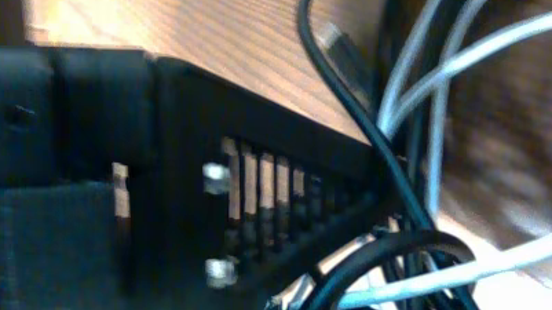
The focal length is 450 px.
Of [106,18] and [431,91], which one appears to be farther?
[106,18]

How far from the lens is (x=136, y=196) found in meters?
0.08

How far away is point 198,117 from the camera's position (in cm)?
8.3

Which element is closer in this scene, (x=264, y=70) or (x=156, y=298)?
(x=156, y=298)

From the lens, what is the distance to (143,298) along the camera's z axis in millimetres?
83

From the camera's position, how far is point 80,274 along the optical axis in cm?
7.4

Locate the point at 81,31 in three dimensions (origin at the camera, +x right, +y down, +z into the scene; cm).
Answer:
(-26.2, -16.7, 61.8)

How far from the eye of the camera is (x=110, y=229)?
0.07m

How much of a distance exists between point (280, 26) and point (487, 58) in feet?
0.37

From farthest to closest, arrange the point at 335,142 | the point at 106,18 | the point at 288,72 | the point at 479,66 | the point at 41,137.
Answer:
the point at 106,18, the point at 288,72, the point at 479,66, the point at 335,142, the point at 41,137

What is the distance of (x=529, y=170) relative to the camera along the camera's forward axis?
0.400 ft

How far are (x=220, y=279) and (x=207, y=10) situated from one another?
0.760 ft

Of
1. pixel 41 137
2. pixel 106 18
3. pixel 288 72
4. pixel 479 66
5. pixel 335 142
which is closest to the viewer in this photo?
pixel 41 137

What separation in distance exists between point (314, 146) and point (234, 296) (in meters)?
0.04

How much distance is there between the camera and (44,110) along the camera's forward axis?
0.07 metres

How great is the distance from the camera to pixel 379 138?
12.5 centimetres

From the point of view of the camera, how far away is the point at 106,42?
19.96 inches

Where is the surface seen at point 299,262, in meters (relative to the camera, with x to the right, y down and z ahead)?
(0.006, 0.026, 0.106)

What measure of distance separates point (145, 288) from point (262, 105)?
43 mm

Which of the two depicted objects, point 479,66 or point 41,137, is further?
point 479,66

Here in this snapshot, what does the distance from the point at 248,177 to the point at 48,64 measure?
4.3 cm

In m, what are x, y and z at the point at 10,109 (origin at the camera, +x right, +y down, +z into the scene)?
(-0.040, -0.007, 0.068)
